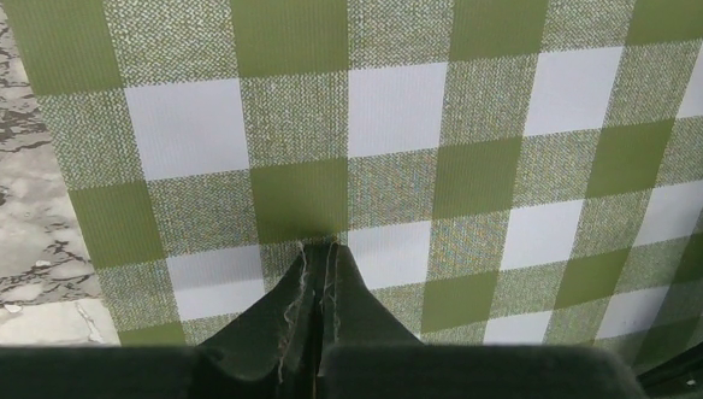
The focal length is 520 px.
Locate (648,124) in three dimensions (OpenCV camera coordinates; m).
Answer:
(0.088, -0.022, 0.153)

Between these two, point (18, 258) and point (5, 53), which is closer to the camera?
point (5, 53)

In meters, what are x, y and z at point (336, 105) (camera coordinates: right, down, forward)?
(-0.004, -0.023, 0.127)

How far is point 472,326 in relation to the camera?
18.5 centimetres

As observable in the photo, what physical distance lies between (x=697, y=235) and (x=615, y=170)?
5.5cm

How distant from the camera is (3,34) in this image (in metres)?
0.10

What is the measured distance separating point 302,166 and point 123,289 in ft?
0.20

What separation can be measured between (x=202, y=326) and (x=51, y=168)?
63 millimetres

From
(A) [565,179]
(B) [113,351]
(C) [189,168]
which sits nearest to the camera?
(B) [113,351]

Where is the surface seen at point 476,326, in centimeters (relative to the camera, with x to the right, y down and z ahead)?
(4.4, 4.5, 18.6)

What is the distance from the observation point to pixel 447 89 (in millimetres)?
131

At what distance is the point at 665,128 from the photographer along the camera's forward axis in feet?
0.51

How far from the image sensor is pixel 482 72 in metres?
0.13

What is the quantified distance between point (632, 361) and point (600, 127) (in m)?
0.12

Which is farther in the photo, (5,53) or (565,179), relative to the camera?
(565,179)

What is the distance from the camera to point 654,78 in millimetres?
144

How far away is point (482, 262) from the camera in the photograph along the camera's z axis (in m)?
0.17

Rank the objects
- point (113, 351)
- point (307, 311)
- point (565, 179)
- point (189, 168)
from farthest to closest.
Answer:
point (565, 179)
point (189, 168)
point (307, 311)
point (113, 351)

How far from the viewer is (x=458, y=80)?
0.429ft

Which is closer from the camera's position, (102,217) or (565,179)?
(102,217)

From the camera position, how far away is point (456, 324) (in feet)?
0.60

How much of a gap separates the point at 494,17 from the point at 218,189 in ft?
0.26

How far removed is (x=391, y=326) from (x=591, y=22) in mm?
95
